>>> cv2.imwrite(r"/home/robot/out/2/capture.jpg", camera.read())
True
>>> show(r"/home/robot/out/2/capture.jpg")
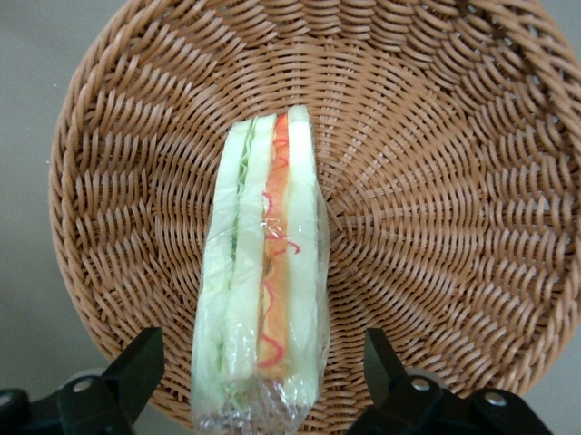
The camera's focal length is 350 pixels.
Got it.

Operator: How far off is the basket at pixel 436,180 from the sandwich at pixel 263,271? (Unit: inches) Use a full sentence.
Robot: From the sandwich at pixel 263,271 to the basket at pixel 436,180 it is 5.0 inches.
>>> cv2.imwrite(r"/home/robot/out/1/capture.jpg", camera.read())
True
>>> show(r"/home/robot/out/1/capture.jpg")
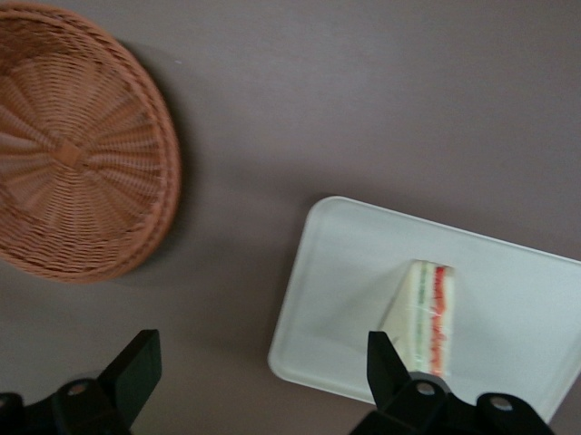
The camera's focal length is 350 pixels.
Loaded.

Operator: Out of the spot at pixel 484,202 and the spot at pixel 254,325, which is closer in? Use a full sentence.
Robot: Depth-wise, of the spot at pixel 484,202 and the spot at pixel 254,325, the nearer is the spot at pixel 484,202.
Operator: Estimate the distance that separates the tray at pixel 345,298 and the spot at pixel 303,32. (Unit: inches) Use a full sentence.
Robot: A string stretched from the tray at pixel 345,298 to the spot at pixel 303,32 would measure 12.1 inches.
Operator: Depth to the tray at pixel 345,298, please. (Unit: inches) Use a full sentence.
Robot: From the lens, the tray at pixel 345,298 is about 17.4 inches away.
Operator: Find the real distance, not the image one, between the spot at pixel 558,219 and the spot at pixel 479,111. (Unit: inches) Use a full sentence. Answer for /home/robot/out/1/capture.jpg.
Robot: The distance from the spot at pixel 558,219 to the spot at pixel 479,111 is 6.0 inches.
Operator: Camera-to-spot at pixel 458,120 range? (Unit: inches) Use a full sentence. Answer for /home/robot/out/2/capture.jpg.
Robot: Relative to the camera, the spot at pixel 458,120 sits at a depth of 8.1 inches.
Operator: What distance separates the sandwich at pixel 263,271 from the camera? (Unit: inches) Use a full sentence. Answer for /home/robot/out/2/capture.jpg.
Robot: The camera sees the sandwich at pixel 263,271 at a depth of 5.6 inches.
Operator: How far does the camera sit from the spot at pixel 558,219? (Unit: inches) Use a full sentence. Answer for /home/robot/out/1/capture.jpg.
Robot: The z-distance from the camera to the spot at pixel 558,219 is 15.4 inches.
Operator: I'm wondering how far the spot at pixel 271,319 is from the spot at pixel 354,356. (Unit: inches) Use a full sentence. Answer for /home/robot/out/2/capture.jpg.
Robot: Measured in 3D, the distance from the spot at pixel 354,356 to the spot at pixel 271,319 is 5.3 inches.
